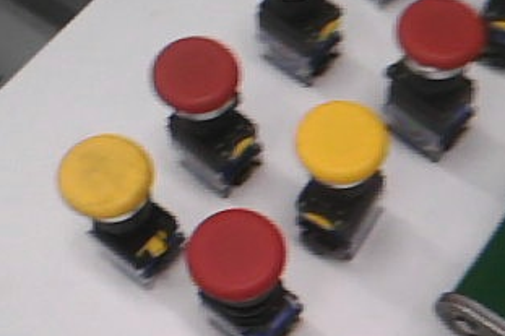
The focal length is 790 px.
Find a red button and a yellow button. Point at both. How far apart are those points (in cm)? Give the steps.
Red button: pixel (234, 252), depth ~ 29.9 cm
Yellow button: pixel (343, 138), depth ~ 31.8 cm
Gap across the image ~ 6.2 cm
Depth gap = 31.8 - 29.9 = 1.9 cm
Distance = sqrt(gap across the image**2 + depth gap**2) = sqrt(6.2**2 + 1.9**2) = 6.5 cm
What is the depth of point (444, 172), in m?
0.40
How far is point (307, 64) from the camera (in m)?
0.40
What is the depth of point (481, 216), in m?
0.38
